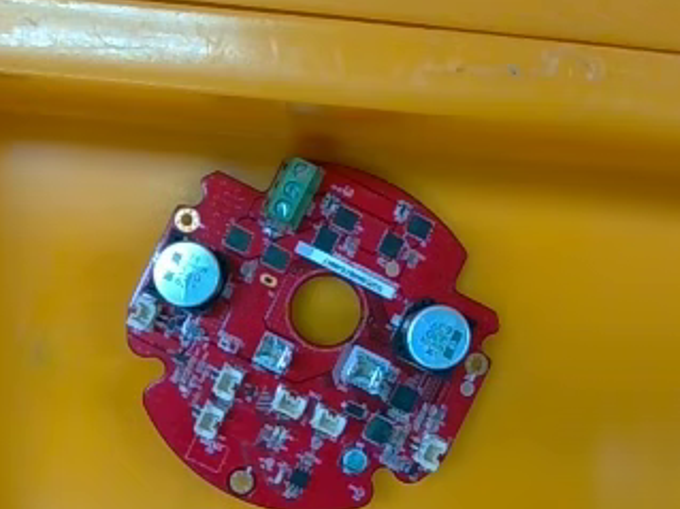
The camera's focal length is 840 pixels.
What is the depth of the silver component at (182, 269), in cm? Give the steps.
Actual size ≈ 1.5 cm
Endpoints: (163, 250), (209, 296)
Apparent size = √((209 - 163)² + (296 - 250)²) = 65 px
Distance = focal length × actual size / apparent size = 840 × 1.5 / 65 = 19.4 cm
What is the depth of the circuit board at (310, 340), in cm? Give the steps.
Actual size ≈ 9.0 cm
Endpoints: (150, 260), (465, 417)
Apparent size = √((465 - 150)² + (417 - 260)²) = 352 px
Distance = focal length × actual size / apparent size = 840 × 9.0 / 352 = 21.5 cm
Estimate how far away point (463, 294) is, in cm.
22.3
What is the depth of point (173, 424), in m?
0.218
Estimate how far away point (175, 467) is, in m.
0.231
